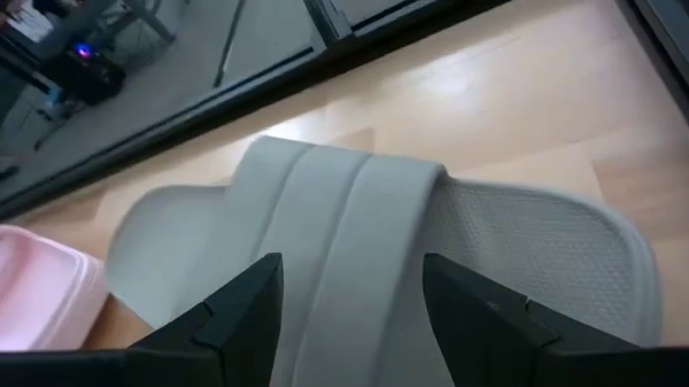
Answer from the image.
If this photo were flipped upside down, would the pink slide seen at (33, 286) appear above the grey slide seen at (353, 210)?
yes
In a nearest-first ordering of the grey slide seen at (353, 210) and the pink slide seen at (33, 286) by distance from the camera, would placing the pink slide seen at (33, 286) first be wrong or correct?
wrong
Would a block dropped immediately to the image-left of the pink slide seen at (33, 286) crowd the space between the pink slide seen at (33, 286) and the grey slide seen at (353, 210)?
no
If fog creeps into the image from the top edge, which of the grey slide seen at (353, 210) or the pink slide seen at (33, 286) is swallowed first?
the grey slide
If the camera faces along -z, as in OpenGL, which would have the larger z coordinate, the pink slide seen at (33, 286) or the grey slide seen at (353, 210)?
the grey slide
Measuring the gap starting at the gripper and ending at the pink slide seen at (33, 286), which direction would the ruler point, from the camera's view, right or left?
left
